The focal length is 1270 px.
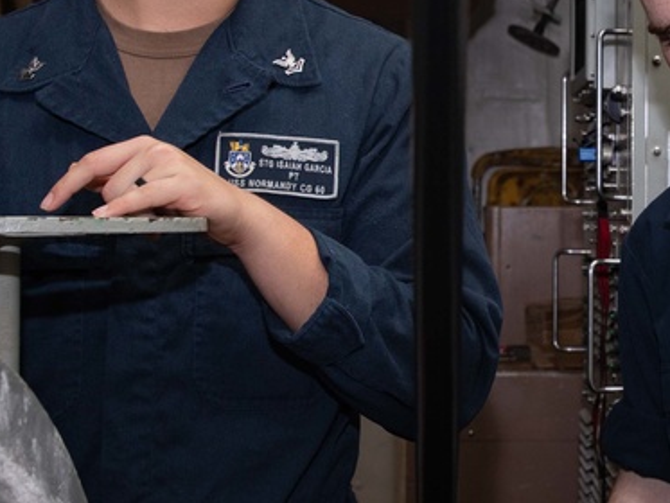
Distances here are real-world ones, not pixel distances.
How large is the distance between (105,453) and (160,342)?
0.14m

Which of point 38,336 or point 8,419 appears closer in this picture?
point 8,419

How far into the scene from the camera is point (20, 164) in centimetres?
148

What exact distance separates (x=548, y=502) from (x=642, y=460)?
1667mm

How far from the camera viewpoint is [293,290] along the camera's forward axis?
1.16 meters

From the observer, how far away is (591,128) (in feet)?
9.16

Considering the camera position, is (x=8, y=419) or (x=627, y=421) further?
(x=627, y=421)

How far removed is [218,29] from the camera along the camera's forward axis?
60.1 inches

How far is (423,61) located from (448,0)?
0.12ft

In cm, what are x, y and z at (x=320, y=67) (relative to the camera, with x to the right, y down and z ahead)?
(-2, -22, 154)

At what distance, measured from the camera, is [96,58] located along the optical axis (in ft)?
4.91

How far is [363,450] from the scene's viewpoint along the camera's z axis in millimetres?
3790

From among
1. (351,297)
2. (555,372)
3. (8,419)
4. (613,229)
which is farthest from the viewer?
(555,372)

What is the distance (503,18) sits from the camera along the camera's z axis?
170 inches

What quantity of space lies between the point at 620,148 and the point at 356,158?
3.85 feet

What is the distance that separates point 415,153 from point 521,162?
3.50 metres

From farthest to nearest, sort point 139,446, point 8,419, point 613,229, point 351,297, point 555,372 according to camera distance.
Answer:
point 555,372, point 613,229, point 139,446, point 351,297, point 8,419

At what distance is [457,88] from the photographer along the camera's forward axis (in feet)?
1.85

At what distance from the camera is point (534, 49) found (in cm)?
428

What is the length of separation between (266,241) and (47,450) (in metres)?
0.30

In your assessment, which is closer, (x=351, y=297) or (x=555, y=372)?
(x=351, y=297)

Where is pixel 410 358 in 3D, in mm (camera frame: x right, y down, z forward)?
(76, 107, 1275)

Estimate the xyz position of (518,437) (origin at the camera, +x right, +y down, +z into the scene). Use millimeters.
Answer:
(474, 480, 3285)
